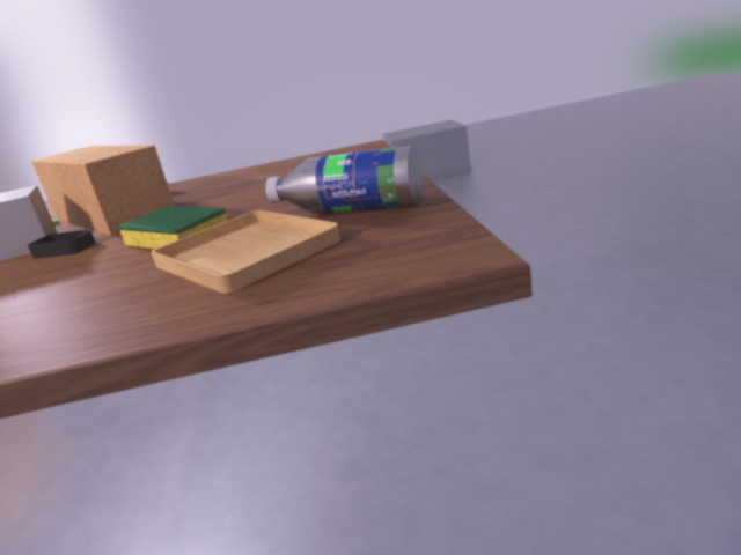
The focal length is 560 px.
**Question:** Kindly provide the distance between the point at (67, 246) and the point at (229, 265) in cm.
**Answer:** 27

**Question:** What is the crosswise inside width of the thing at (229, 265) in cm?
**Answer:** 13

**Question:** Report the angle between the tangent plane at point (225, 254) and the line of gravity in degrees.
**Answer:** 90

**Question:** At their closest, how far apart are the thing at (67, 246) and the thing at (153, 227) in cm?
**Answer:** 6

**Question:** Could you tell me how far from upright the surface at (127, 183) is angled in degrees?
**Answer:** 0

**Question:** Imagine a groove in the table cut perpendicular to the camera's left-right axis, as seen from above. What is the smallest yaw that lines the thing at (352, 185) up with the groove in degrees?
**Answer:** 70

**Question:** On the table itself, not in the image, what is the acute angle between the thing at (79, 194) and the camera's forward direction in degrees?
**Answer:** 41

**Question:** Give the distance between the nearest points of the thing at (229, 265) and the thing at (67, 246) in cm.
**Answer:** 17

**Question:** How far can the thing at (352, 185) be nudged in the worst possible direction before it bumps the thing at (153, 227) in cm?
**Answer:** 5

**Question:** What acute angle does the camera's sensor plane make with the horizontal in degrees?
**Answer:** 67

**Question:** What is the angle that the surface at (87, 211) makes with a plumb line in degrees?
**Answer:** 0

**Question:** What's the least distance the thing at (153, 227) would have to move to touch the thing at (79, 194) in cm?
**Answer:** 6

